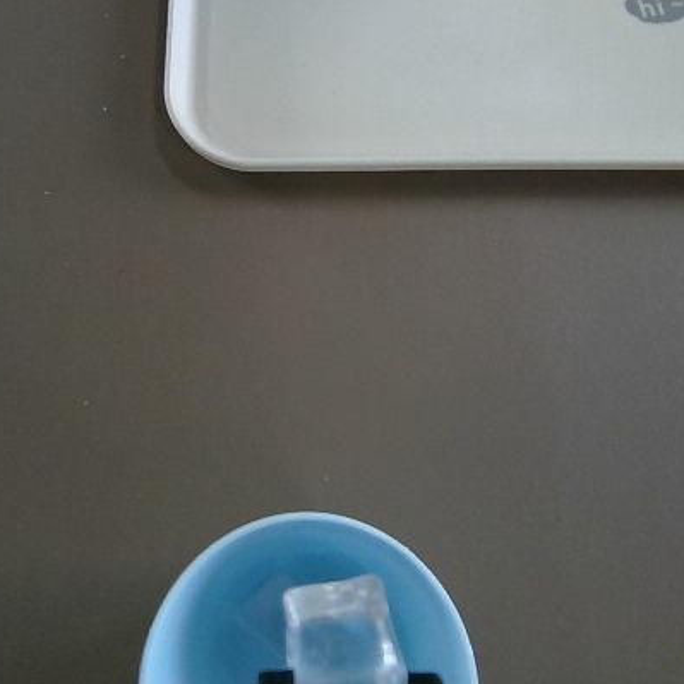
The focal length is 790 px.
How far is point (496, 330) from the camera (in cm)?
28.9
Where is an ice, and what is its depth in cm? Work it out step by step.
Location: (340, 636)
Edge pixels: (287, 653), (393, 634)
Apparent size = sqrt((393 - 287)^2 + (653 - 634)^2) = 108 px
Real size ≈ 2.3 cm
Distance from the camera = focal length * real size / apparent size = 790 * 2.3 / 108 = 16.8 cm
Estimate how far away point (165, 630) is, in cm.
18.1
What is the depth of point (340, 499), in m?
0.27
